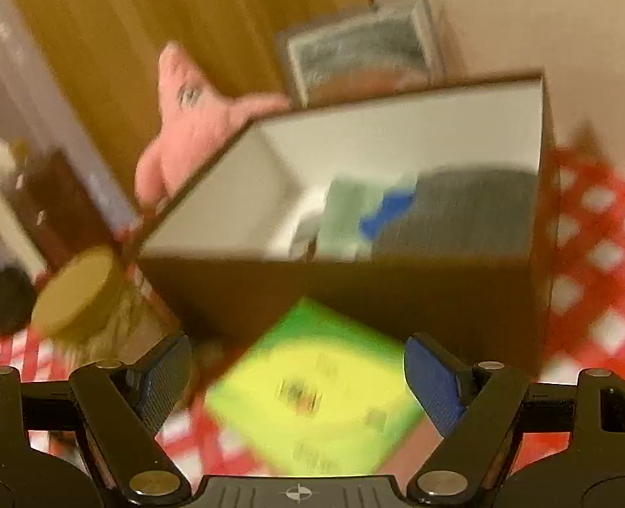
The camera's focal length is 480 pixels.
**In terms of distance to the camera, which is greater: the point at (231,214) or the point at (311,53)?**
The point at (311,53)

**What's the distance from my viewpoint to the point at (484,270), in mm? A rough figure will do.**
About 249 mm

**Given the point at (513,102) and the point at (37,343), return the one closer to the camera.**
The point at (513,102)

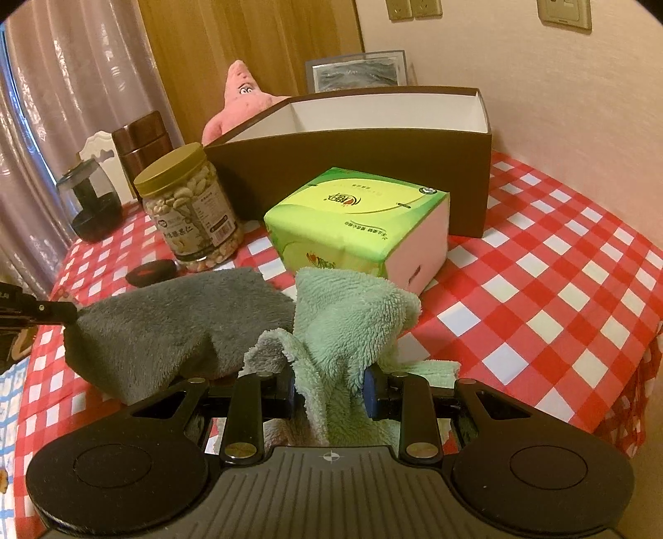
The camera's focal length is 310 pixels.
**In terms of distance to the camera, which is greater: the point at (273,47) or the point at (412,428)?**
The point at (273,47)

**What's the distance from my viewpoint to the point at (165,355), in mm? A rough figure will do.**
About 205 mm

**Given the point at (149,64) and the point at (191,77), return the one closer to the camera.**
The point at (191,77)

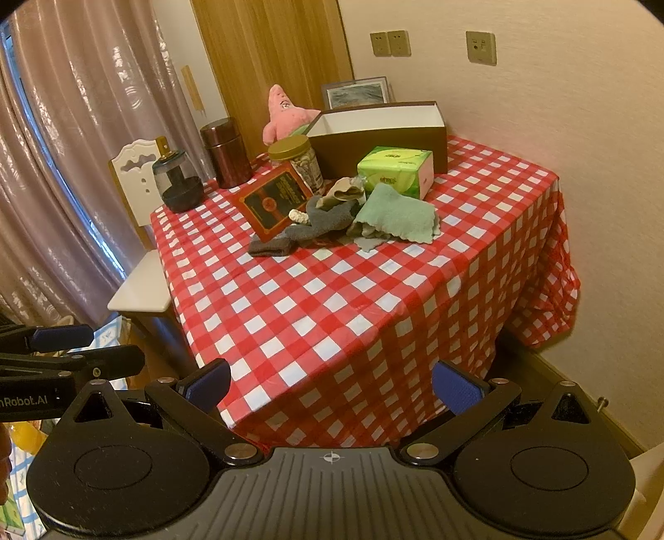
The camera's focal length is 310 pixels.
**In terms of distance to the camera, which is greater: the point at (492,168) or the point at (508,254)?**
The point at (492,168)

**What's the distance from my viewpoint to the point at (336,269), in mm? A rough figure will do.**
About 500 mm

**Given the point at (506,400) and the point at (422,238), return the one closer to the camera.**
The point at (506,400)

